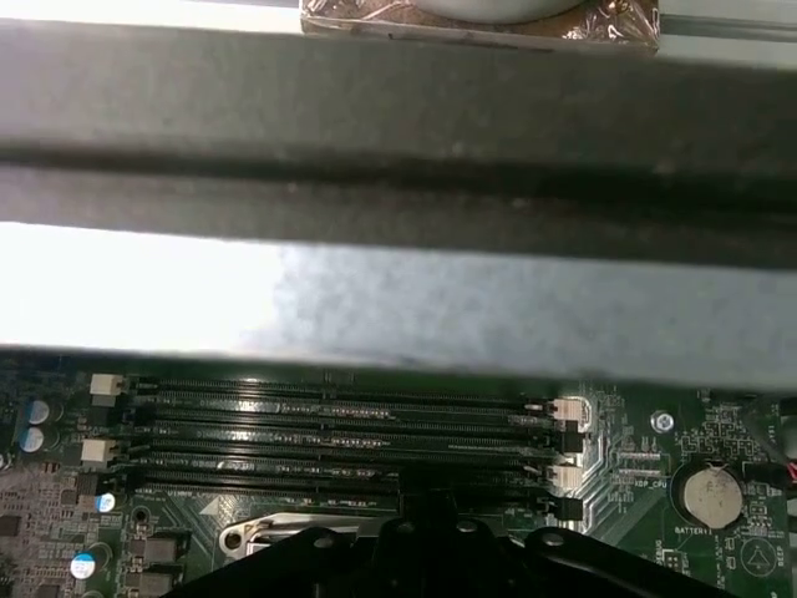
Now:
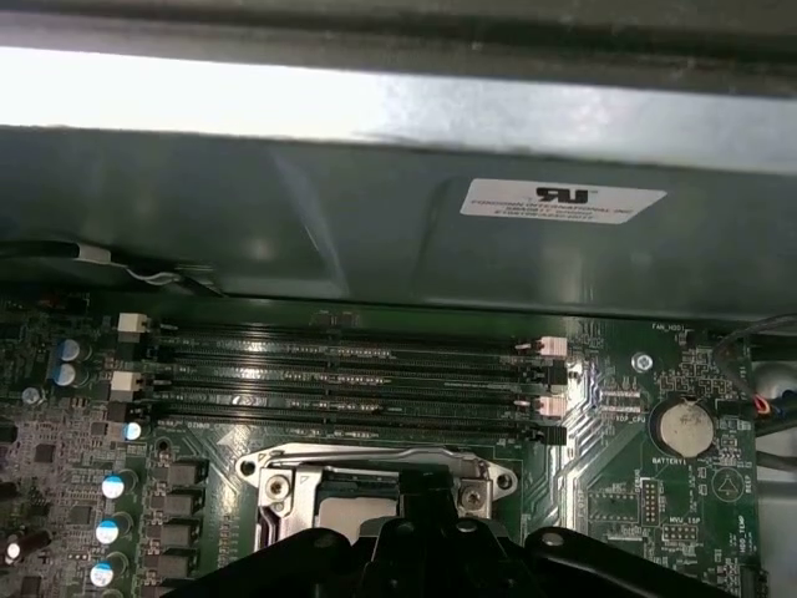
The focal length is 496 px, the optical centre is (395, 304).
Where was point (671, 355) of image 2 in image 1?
[694, 414]
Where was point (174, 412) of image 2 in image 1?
[153, 480]
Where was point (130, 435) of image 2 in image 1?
[103, 506]
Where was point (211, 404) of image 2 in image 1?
[193, 470]
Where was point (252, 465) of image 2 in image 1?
[237, 537]
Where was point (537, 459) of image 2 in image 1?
hidden
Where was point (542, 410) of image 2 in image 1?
[555, 480]
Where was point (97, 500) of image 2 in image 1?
[66, 578]
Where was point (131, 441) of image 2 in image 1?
[105, 512]
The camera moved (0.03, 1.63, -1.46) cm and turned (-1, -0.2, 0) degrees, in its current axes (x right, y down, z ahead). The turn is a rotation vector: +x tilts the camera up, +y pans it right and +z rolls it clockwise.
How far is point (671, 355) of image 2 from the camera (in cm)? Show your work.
In image 1: (694, 414)
Lens distortion: small
Corrected for the turn = (694, 414) rotated by (1, 0.2, 0) degrees = (695, 405)
Disparity in y = 405 - 355 = 50 px
Pixels from centre = 405 - 304 = 101 px
Depth = (focal length * move down - pixels from centre * move ahead) / disparity = (496 * 1.63 - 101 * (-1.46)) / 50 = (808.48 - (-147.46)) / 50 = 955.94 / 50 = 19.1 cm
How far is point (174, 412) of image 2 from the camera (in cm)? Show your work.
In image 1: (153, 480)
Lens distortion: small
Corrected for the turn = (153, 480) rotated by (1, 0.2, 0) degrees = (157, 470)
Disparity in y = 470 - 412 = 58 px
Pixels from centre = 470 - 304 = 166 px
Depth = (focal length * move down - pixels from centre * move ahead) / disparity = (496 * 1.63 - 166 * (-1.46)) / 58 = (808.48 - (-242.36)) / 58 = 1050.84 / 58 = 18.1 cm
